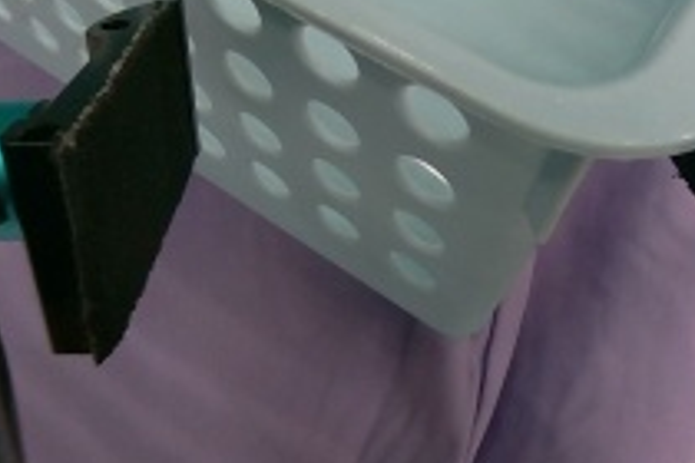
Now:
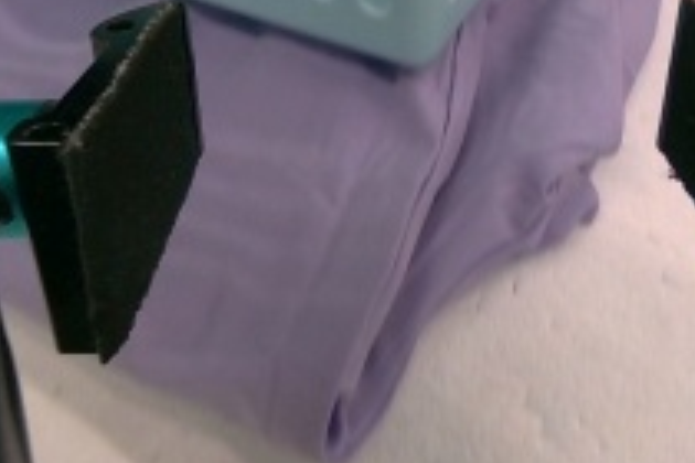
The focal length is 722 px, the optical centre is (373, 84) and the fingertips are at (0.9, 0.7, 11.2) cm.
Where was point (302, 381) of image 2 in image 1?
out of view
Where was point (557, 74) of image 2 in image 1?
[629, 334]
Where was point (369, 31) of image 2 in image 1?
[399, 288]
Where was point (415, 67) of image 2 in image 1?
[447, 340]
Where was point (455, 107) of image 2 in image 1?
[492, 371]
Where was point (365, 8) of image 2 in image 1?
[400, 270]
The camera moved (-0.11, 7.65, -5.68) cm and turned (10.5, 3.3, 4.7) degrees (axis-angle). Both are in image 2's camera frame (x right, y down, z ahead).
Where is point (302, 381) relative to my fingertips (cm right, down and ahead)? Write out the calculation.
Same point in image 1: out of view, so can't triangulate
Depth ~ 15.3 cm
Right of the camera = (x - centre x) * depth / focal length = (302 - 373) * 15.3 / 722 = -1.5 cm
Down from the camera = (y - centre y) * depth / focal length = (381 - 84) * 15.3 / 722 = 6.3 cm
Offset = (right, down, depth) - fingertips = (-1.5, 6.3, 15.3) - (0.9, 0.7, 11.2) = (-2.4, 5.6, 4.1) cm
Is that point where the fingertips would close? no
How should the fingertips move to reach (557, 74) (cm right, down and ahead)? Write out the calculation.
Same point in image 1: (629, 334)
Lens distortion: small
Without the rotation = (629, 334) rotated by (-10.5, -3.3, -4.7) degrees = (628, 464)
Parallax in y = 464 - 74 = 390 px
Pixels from centre = 464 - 84 = 380 px
Depth = (focal length * move down - pixels from centre * move ahead) / parallax = (722 * 7.65 - 380 * (-5.68)) / 390 = (5523.3 - (-2158.4)) / 390 = 7681.7 / 390 = 19.7 cm
Right of the camera = (x - centre x) * depth / focal length = (557 - 373) * 19.7 / 722 = 5.0 cm
Down from the camera = (y - centre y) * depth / focal length = (74 - 84) * 19.7 / 722 = -0.3 cm
Offset = (right, down, depth) - fingertips = (5.0, -0.3, 19.7) - (0.9, 0.7, 11.2) = (4.1, -1.0, 8.5) cm
Is that point where the fingertips would close? no
